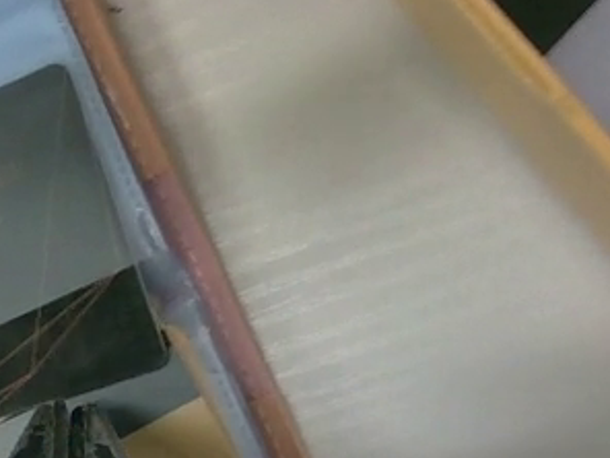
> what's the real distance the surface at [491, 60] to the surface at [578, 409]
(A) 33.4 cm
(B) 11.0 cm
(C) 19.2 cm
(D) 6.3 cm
(D)
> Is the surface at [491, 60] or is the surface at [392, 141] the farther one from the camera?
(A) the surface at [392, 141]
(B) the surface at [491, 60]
(A)
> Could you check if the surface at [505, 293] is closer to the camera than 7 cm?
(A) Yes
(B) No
(B)
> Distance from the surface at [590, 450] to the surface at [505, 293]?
2.9 cm
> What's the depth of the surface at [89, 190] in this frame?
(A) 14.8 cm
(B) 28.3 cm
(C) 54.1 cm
(A)
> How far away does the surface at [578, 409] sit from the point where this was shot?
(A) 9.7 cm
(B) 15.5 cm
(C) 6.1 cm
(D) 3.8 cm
(B)
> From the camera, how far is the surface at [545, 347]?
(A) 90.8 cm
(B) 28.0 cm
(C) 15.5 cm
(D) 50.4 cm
(C)
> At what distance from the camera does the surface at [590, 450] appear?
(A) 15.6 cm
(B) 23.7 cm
(A)
